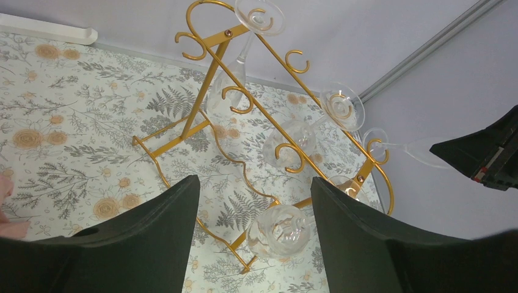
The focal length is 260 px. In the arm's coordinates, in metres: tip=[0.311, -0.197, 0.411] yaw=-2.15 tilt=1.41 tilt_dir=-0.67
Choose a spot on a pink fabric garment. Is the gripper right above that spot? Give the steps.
Pink fabric garment: at (13, 230)
Spot straight below the gripper: (157, 259)
Gap right in the image ≈ -0.203 m
Gap up in the image ≈ 0.024 m
Image right, in the arm's axes = (cos(yaw), sin(yaw)) = (cos(-2.15), sin(-2.15)) = (-0.547, -0.837)
Image up, in the arm's axes = (-sin(yaw), cos(yaw)) = (0.837, -0.547)
Move = gap right × image right + gap up × image up = -0.203 × (-0.547, -0.837) + 0.024 × (0.837, -0.547) = (0.131, 0.157) m
Goal = tip + move = (0.311, -0.197) + (0.131, 0.157) = (0.442, -0.040) m
Length of the move = √(0.131² + 0.157²) = 0.204 m
Lined up (within 0.02 m)? 0.204 ≥ 0.02, so no
